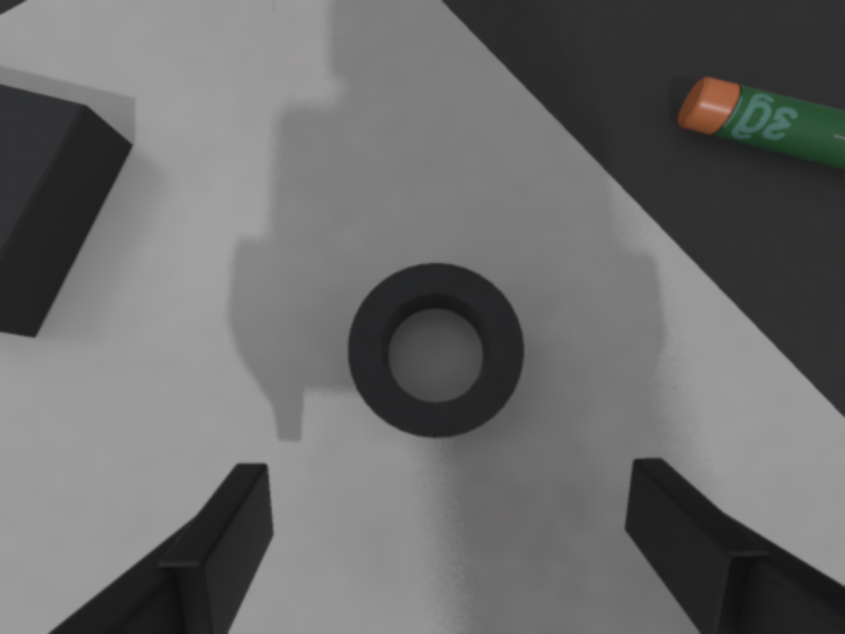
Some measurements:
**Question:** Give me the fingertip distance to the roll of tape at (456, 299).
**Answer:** 5.5 centimeters

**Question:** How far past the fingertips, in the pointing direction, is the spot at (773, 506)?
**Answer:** 1.3 centimeters

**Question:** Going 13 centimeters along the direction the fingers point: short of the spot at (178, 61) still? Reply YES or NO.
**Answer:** NO

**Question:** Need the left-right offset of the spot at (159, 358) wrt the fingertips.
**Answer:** left 9.8 centimeters

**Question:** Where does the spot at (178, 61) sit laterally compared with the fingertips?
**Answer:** left 10.8 centimeters

